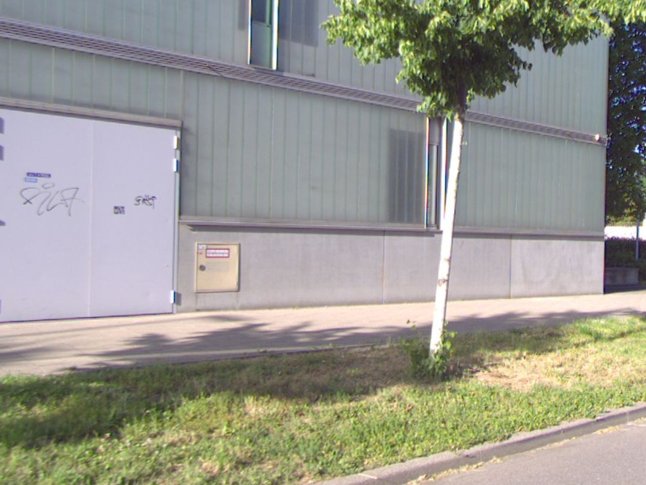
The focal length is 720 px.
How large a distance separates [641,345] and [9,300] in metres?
8.35

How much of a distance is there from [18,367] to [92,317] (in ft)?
10.2

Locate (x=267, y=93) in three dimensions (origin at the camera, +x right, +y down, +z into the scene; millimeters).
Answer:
(-899, -2377, 11999)

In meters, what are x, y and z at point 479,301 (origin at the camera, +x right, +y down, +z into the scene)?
(3.13, 1.12, 14.11)

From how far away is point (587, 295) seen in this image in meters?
16.3

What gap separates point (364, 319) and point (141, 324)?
3235 millimetres

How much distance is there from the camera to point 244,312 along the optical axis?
11.0 meters

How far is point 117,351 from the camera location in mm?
7889

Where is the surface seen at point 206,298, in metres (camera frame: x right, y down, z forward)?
(-1.77, 0.83, 11.32)

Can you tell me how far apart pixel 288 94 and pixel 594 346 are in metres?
6.30

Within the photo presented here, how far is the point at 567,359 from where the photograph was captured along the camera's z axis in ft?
27.1

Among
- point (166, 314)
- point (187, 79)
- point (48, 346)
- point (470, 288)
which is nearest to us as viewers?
point (48, 346)

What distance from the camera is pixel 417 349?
7431mm

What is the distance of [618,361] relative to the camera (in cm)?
826

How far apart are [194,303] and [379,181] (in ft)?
13.9

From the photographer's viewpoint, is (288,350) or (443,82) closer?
(443,82)

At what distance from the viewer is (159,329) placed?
362 inches

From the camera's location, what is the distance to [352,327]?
10097 mm

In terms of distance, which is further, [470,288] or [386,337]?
[470,288]

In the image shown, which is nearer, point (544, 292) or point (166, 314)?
point (166, 314)

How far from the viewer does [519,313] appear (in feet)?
40.6

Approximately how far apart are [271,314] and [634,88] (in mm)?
21294

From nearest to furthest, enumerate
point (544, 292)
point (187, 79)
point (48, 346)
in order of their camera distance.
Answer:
point (48, 346)
point (187, 79)
point (544, 292)
